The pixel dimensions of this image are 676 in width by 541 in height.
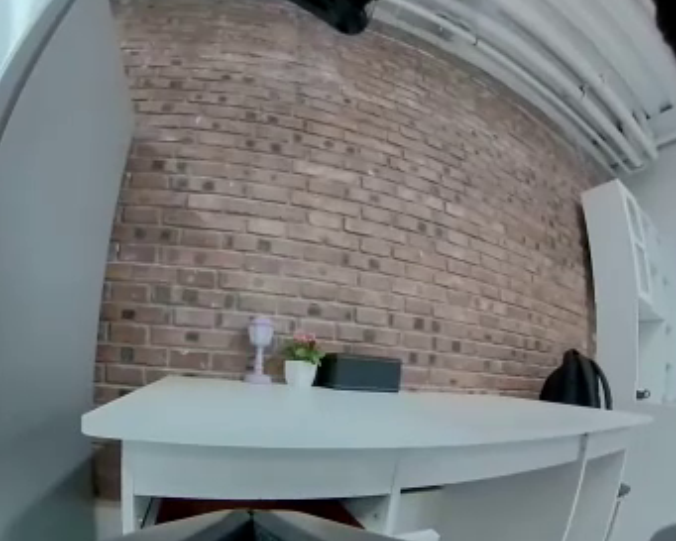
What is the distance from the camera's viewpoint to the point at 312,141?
1108 millimetres

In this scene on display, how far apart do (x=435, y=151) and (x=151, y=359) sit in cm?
136.0

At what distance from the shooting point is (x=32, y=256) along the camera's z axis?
0.33 meters

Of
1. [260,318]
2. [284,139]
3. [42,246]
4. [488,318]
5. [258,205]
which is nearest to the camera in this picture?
[42,246]

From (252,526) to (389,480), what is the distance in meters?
0.31

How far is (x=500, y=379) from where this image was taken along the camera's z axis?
118.0 centimetres

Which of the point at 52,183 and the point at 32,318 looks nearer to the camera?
the point at 32,318

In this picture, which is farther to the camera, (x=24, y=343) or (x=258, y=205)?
(x=258, y=205)

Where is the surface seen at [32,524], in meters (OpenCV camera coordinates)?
(-0.494, 0.394, 0.206)

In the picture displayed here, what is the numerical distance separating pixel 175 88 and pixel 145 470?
1238 millimetres

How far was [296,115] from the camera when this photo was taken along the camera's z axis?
112.0 centimetres

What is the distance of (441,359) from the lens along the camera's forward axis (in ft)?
3.52

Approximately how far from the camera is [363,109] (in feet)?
4.13

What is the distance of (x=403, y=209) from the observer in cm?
117.8

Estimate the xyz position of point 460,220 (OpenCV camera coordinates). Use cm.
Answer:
(50.3, -21.4, 129.0)

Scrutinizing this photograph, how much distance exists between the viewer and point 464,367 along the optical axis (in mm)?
1111

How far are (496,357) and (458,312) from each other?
0.27 metres

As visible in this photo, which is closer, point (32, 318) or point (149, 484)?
point (149, 484)

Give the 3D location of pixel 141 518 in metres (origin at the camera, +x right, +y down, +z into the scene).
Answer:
(-0.200, 0.257, 0.198)

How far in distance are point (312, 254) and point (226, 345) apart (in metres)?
0.39

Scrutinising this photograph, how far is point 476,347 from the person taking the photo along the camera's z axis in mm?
1159

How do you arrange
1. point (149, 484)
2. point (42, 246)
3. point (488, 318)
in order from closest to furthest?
1. point (149, 484)
2. point (42, 246)
3. point (488, 318)

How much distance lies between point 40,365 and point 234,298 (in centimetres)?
54.9
